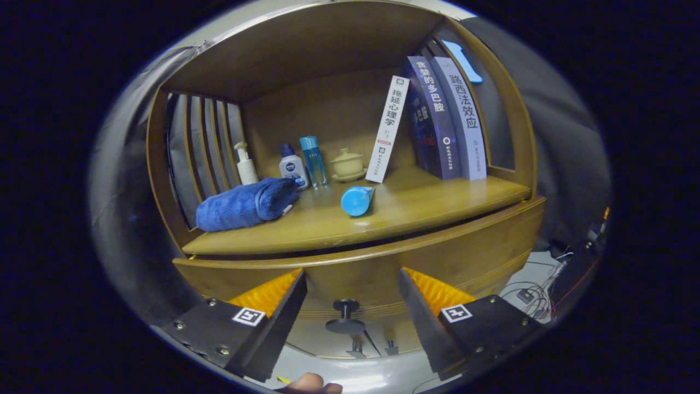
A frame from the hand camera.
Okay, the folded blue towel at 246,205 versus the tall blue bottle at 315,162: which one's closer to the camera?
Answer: folded blue towel
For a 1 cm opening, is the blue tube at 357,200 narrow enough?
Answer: no
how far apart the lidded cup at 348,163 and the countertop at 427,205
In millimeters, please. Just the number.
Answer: 239
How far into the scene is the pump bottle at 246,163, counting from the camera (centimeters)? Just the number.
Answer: 38.6
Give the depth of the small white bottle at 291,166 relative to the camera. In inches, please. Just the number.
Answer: 16.3
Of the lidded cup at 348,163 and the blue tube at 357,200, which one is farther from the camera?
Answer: lidded cup
